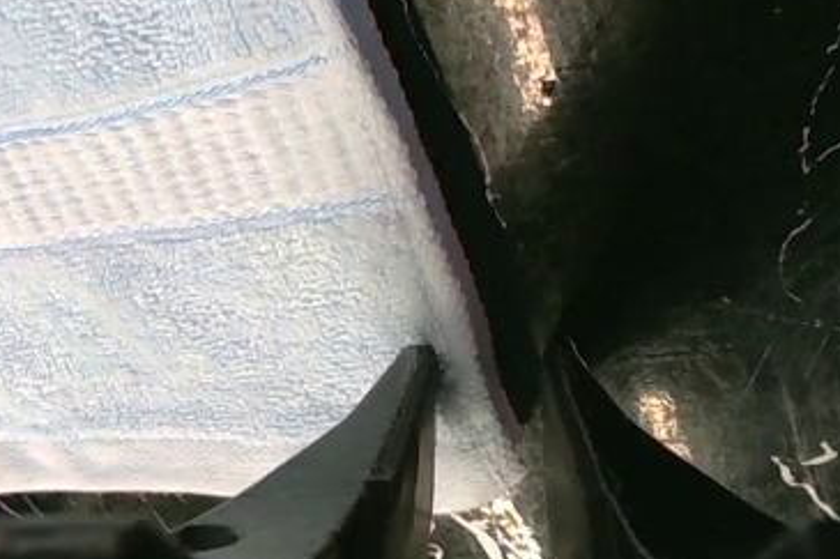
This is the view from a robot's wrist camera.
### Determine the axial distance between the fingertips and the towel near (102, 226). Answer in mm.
25

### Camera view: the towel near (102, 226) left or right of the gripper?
left

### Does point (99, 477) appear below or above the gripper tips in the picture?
below

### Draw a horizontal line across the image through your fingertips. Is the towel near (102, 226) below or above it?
above

